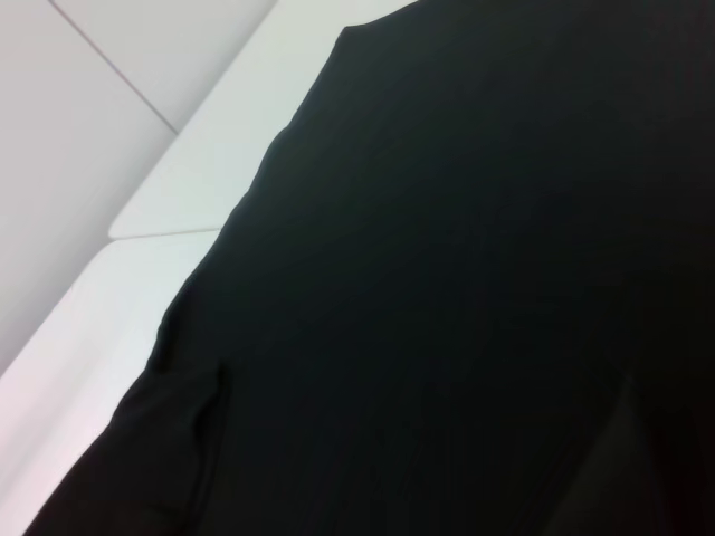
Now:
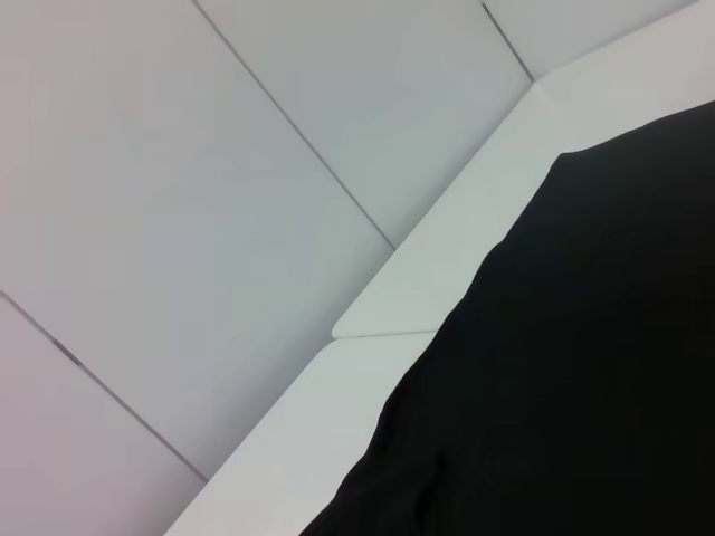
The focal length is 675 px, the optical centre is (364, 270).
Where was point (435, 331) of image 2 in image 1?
[219, 228]
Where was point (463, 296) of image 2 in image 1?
[248, 189]
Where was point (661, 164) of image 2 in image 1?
[443, 40]
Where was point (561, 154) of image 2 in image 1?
[346, 27]
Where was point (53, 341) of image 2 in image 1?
out of view
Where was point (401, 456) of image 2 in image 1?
[182, 372]
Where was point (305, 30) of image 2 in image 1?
out of view
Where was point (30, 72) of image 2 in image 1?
out of view
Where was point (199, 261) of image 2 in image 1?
out of view
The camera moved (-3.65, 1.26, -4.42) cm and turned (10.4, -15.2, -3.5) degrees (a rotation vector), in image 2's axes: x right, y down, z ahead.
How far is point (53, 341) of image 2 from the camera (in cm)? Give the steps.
Same point in image 1: out of view, so can't triangulate
Depth ≈ 73.7 cm
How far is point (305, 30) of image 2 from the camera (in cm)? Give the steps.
Same point in image 1: out of view, so can't triangulate
Depth ≈ 90.0 cm
